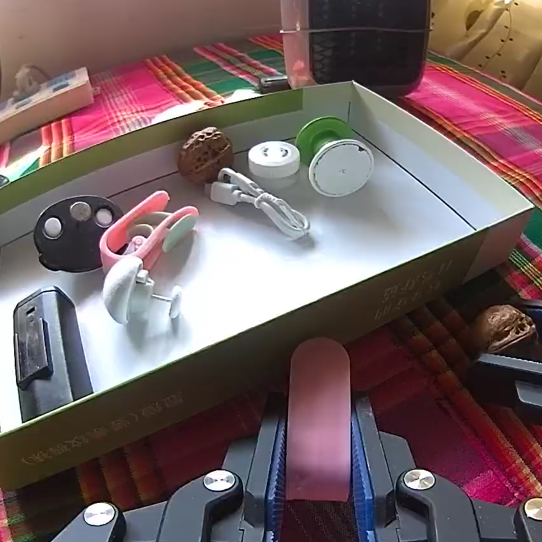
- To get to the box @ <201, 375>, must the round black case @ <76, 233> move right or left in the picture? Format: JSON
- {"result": "right"}
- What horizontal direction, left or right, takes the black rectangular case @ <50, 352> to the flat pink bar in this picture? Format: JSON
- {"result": "right"}
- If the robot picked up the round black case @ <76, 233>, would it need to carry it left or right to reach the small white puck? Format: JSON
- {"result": "right"}
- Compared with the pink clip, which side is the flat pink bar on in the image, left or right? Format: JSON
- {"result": "right"}
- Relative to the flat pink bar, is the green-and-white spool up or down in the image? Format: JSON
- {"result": "up"}
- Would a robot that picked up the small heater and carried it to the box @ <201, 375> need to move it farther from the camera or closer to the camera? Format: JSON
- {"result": "closer"}
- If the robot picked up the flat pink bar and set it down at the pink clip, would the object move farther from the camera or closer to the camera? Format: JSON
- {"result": "farther"}
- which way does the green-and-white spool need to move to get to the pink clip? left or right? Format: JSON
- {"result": "left"}
